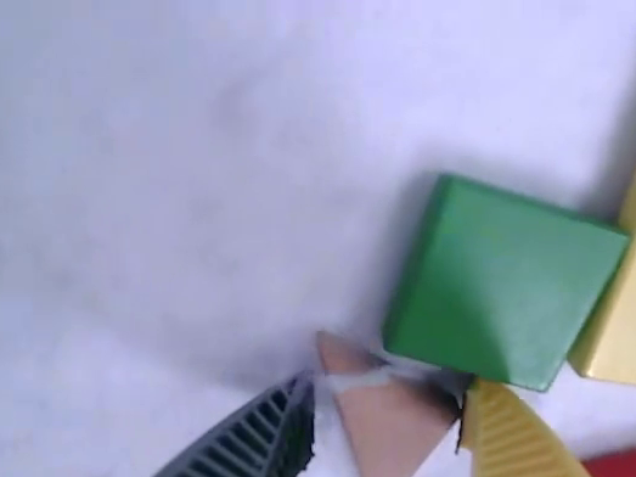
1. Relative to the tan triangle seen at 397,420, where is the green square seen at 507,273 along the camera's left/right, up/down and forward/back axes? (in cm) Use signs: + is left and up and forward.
[-2.1, 3.2, -1.1]
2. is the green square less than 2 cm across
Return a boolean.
false
